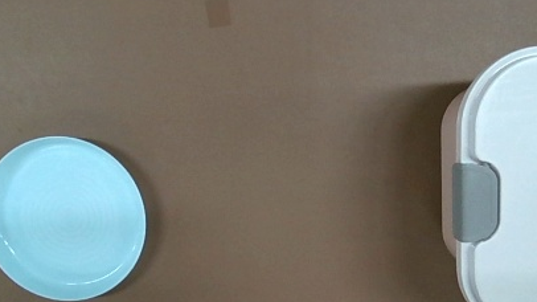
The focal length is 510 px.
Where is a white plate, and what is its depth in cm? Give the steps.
Location: (64, 223)
Edges: (62, 137), (62, 300)
Size in pixels = 300 - 137 = 163 px
Physical size ≈ 18.5 cm
Depth = focal length · physical size / size in pixels = 510 · 18.5 / 163 = 57.9 cm
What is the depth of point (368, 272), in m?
0.583
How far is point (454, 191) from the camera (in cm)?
42.1
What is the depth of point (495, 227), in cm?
41.5
